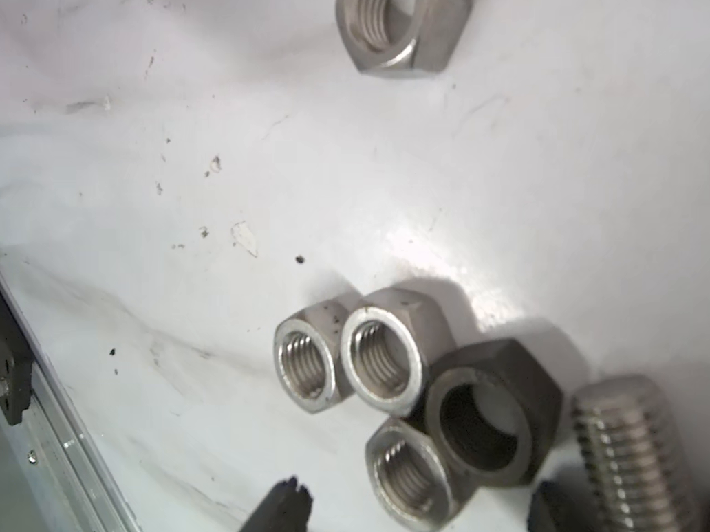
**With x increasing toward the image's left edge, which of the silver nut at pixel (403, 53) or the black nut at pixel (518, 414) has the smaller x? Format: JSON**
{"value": "the black nut"}

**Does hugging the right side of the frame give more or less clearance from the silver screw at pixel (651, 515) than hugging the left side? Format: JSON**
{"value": "less"}

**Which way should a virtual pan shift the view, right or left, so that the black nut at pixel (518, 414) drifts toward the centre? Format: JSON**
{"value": "right"}

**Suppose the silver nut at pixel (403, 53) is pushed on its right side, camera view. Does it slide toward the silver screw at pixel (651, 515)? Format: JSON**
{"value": "no"}

